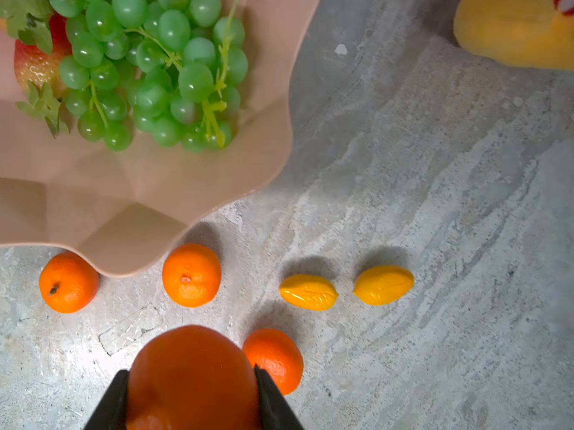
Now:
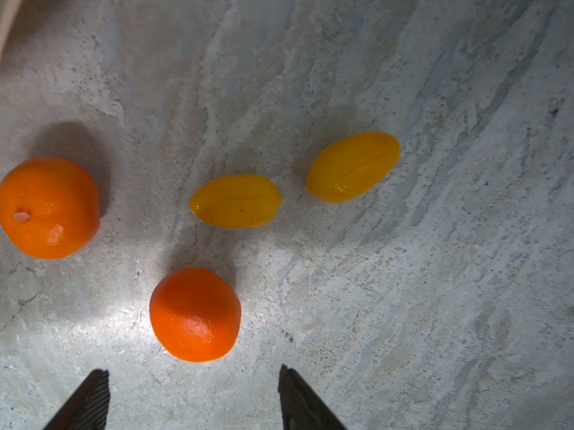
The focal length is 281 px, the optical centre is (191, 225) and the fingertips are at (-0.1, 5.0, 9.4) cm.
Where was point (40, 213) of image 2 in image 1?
[196, 279]
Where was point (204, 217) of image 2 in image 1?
[285, 298]
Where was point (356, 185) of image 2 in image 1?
[385, 297]
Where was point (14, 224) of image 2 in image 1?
[176, 283]
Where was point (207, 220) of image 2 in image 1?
[288, 300]
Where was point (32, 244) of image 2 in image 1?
[183, 296]
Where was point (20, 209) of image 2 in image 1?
[185, 275]
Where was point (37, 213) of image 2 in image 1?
[194, 279]
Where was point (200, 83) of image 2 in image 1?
[292, 215]
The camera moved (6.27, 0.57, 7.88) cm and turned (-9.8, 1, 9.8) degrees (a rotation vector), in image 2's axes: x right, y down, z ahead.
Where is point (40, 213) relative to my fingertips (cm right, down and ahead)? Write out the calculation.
Same point in image 1: (196, 279)
Lens distortion: small
With the camera's turn undone = (196, 279) rotated by (9.8, -1, -9.8) degrees = (196, 229)
Parallax in x = 196 - 40 = 156 px
Pixels from centre = 196 - 191 = 5 px
Depth = (focal length * move right - pixels from centre * move ahead) / parallax = (281 * 6.27 - 5 * 7.88) / 156 = (1761.87 - 39.4) / 156 = 1722.47 / 156 = 11.0 cm
Right of the camera = (x - centre x) * depth / focal length = (40 - 191) * 11.0 / 281 = -5.9 cm
Down from the camera = (y - centre y) * depth / focal length = (213 - 225) * 11.0 / 281 = -0.5 cm
From the fingertips = (right, down, depth) - fingertips = (-5.9, -0.5, 11.0) - (-0.1, 5.0, 9.4) = (-5.8, -5.5, 1.6) cm
Is that point where the fingertips would close? no
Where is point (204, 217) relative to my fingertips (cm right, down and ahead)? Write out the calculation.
Same point in image 1: (285, 298)
Lens distortion: small
With the camera's turn undone = (285, 298) rotated by (9.8, -1, -9.8) degrees = (284, 232)
Parallax in x = 284 - 204 = 80 px
Pixels from centre = 284 - 191 = 93 px
Depth = (focal length * move right - pixels from centre * move ahead) / parallax = (281 * 6.27 - 93 * 7.88) / 80 = (1761.87 - 732.84) / 80 = 1029.03 / 80 = 12.9 cm
Right of the camera = (x - centre x) * depth / focal length = (204 - 191) * 12.9 / 281 = 0.6 cm
Down from the camera = (y - centre y) * depth / focal length = (217 - 225) * 12.9 / 281 = -0.4 cm
From the fingertips = (right, down, depth) - fingertips = (0.6, -0.4, 12.9) - (-0.1, 5.0, 9.4) = (0.7, -5.4, 3.5) cm
Is that point where the fingertips would close? no
